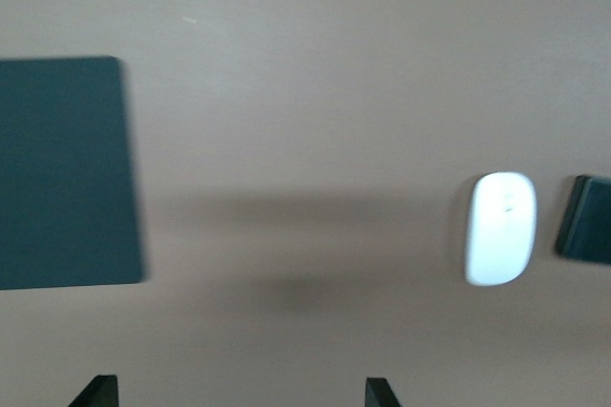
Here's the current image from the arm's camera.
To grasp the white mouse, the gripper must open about 0.063 meters.
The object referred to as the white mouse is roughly 0.112 meters long.
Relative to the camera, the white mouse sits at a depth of 0.394 meters.
